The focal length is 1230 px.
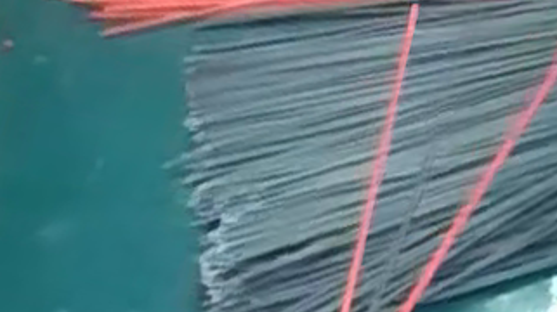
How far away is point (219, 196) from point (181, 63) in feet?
0.252

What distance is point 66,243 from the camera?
14.28 inches

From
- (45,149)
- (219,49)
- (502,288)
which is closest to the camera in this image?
(502,288)

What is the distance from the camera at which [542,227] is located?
347mm

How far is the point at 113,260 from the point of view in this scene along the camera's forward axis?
1.163 ft

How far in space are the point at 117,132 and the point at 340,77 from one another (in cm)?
7.7

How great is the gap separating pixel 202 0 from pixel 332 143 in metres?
0.110

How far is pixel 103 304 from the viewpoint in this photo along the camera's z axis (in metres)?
0.342

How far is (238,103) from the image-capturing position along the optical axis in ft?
1.349

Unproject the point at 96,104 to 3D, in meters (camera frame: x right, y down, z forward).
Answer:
(-0.062, -0.017, 0.416)

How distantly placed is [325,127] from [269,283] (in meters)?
0.078

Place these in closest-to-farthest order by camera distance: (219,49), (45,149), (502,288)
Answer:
(502,288)
(45,149)
(219,49)

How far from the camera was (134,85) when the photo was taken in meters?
0.421

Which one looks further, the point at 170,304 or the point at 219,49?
the point at 219,49

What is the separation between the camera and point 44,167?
39.3cm

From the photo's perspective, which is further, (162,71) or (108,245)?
(162,71)

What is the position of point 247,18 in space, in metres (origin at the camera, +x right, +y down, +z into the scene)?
(-0.012, -0.051, 0.457)

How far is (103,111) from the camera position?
412mm

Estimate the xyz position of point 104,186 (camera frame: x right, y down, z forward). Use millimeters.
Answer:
(-54, 9, 382)

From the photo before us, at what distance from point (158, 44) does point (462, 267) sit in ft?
0.517

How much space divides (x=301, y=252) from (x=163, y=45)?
13.3 centimetres

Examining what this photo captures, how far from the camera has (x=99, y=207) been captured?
37.5cm

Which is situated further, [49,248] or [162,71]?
[162,71]
